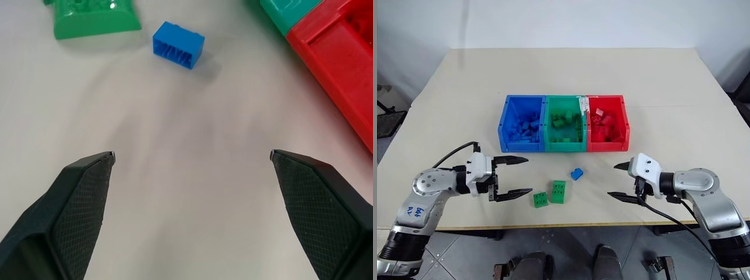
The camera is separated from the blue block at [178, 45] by 7 inches.
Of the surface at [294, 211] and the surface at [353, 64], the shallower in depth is the surface at [294, 211].
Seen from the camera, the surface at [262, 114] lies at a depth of 6 inches.
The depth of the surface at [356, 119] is 6 inches.
